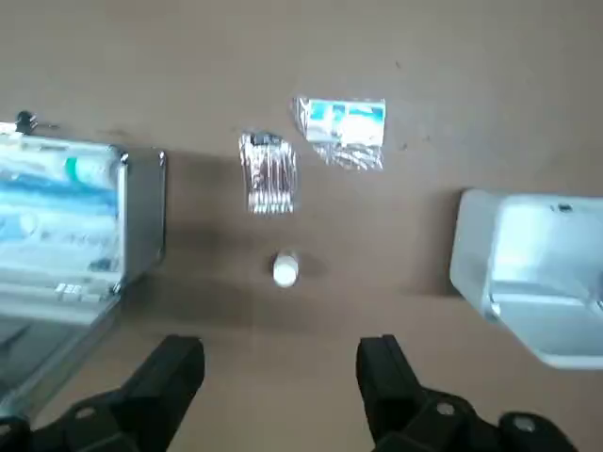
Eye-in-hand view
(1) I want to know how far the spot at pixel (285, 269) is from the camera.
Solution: 46.7 cm.
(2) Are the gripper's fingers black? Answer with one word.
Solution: Yes
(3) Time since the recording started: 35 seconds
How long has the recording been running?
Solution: 35 seconds
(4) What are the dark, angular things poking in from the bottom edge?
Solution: The robot gripper's fingers
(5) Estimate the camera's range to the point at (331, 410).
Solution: 58.1 cm.
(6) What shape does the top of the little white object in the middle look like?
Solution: It looks round.
